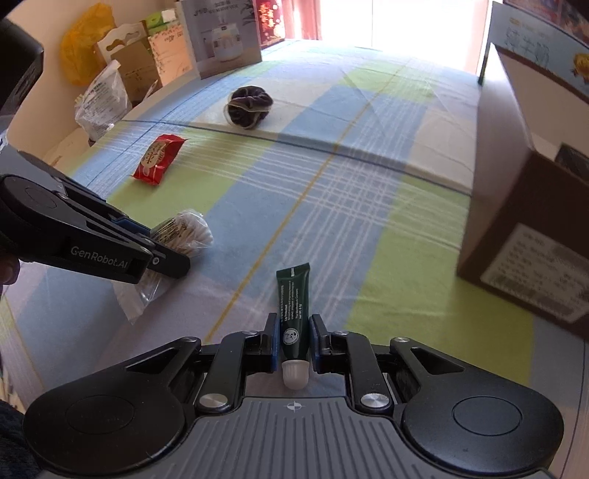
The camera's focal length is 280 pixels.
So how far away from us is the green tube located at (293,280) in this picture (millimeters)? 162
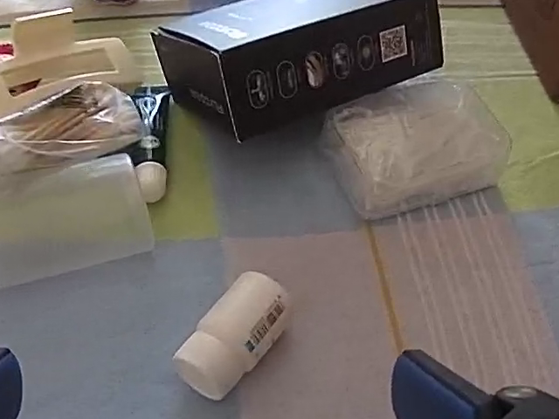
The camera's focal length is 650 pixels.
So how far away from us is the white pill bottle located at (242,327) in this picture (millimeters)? 235
